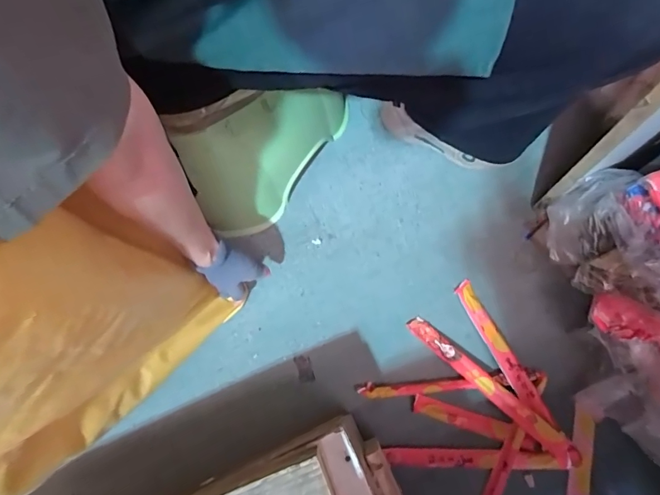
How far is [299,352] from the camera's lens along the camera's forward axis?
0.642 meters

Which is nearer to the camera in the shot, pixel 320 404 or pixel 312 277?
pixel 320 404

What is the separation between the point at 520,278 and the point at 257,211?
41.5 cm

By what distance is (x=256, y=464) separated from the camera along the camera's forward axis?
550 mm

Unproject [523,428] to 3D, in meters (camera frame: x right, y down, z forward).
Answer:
(0.263, 0.246, 0.558)

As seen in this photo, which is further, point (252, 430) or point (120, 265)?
point (252, 430)

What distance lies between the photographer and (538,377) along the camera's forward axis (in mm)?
591

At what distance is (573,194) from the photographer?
573mm

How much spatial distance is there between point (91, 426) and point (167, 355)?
115 millimetres

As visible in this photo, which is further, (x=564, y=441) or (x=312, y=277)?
(x=312, y=277)

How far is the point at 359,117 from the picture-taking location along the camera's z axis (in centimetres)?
73.9

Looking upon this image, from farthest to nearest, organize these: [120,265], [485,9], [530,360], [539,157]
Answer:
[539,157] > [530,360] > [120,265] > [485,9]

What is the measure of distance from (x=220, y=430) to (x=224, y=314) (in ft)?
0.537

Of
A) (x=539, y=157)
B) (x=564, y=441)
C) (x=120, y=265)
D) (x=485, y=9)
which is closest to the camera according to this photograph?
(x=485, y=9)

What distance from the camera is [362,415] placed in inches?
24.70

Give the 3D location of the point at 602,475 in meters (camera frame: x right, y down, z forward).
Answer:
(0.389, 0.326, 0.575)

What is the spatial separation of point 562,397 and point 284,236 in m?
0.485

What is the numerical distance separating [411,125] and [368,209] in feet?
0.480

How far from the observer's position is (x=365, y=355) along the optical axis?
2.083 ft

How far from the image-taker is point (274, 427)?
59.6 cm

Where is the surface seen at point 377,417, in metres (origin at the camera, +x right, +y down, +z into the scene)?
(0.071, 0.254, 0.628)

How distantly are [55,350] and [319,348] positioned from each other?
0.384 metres

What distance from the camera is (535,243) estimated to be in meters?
0.658
